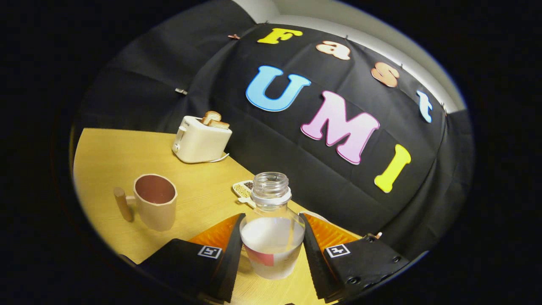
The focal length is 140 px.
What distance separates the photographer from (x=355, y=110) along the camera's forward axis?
0.566 metres

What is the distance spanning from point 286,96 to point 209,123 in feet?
1.373

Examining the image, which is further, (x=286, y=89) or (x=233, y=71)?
(x=233, y=71)

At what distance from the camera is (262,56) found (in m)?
0.676

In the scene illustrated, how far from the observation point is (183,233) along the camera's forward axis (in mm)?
198

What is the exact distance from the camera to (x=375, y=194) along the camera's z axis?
1.849 ft

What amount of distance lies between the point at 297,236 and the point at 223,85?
3.235ft

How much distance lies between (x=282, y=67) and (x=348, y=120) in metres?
0.510

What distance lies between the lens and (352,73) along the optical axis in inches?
21.25

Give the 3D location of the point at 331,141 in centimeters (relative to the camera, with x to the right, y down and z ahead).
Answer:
(27.0, -9.1, 60.9)

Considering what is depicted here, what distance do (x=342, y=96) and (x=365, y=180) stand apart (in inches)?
19.46

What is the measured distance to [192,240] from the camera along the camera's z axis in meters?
0.076

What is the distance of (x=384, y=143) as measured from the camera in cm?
53.6

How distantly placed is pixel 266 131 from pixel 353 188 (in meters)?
0.549

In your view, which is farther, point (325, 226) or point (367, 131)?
point (367, 131)

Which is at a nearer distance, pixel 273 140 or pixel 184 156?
pixel 184 156

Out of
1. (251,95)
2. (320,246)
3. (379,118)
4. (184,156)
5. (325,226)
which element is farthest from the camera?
(251,95)

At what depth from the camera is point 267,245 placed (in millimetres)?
92

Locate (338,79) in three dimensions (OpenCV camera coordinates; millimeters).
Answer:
(342, -484, 570)

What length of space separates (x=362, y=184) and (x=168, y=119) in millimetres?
1418

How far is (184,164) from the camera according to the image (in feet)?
1.460

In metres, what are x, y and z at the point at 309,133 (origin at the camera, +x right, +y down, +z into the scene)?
(0.166, -0.133, 0.634)

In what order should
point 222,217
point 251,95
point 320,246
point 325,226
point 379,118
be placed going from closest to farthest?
point 320,246 → point 325,226 → point 222,217 → point 379,118 → point 251,95
